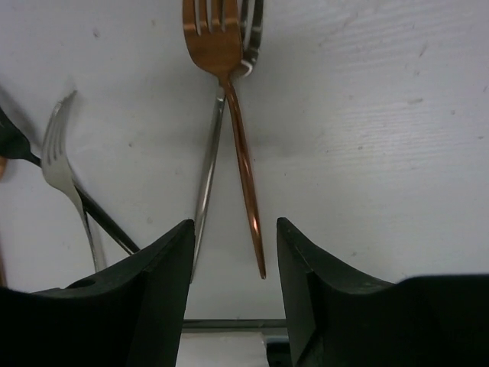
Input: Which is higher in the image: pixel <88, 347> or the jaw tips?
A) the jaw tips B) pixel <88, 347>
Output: A)
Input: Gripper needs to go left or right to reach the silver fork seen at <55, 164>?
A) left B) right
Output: A)
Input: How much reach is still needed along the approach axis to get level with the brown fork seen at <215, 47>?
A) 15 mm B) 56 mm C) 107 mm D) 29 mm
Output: B)
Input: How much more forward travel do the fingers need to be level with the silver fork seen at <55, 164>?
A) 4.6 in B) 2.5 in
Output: B)
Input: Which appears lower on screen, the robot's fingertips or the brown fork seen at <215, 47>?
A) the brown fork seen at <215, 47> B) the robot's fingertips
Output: B)
